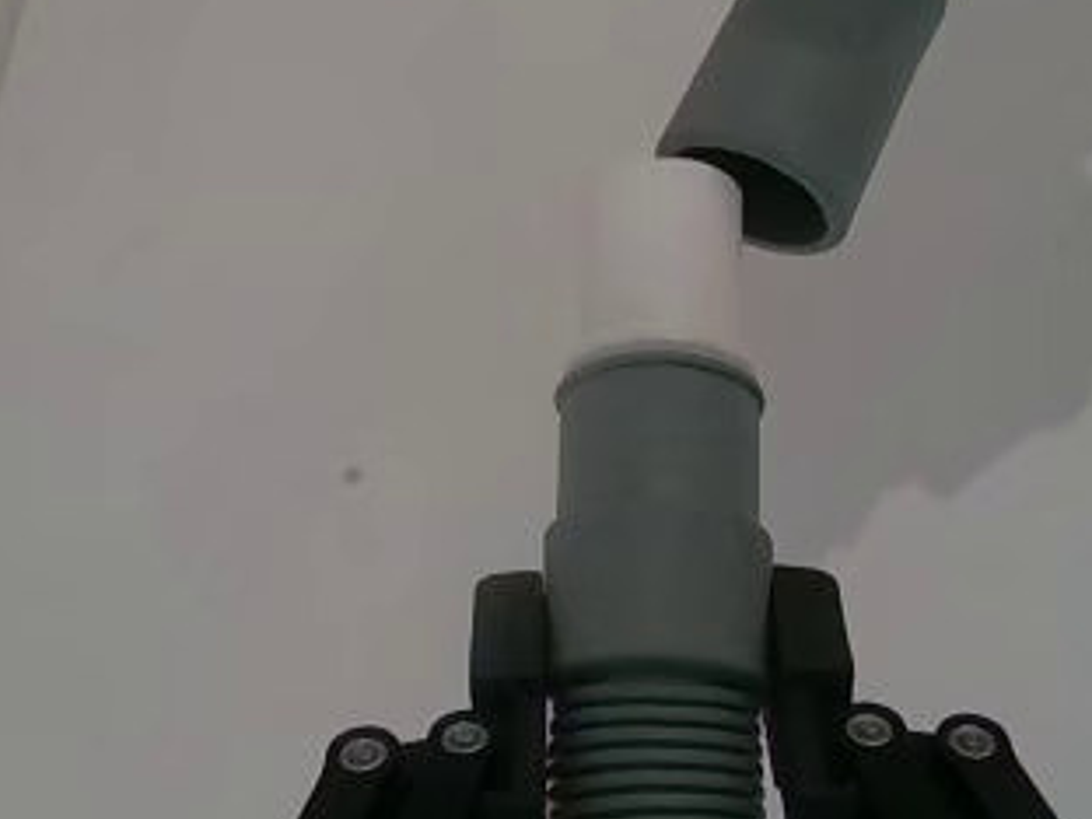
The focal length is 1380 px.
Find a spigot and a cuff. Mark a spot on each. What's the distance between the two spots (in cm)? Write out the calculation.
Spigot: at (663, 264), depth: about 17.0 cm
Cuff: at (820, 57), depth: about 17.9 cm
Offset across the image: about 3.5 cm
Depth offset = 17.9 - 17.0 = 0.9 cm
Straight-line distance = sqrt(offset across the image^2 + depth offset^2) = sqrt(3.5^2 + 0.9^2) = 3.6 cm
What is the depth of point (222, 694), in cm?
34.4
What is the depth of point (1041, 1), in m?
0.32
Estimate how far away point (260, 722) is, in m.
0.34
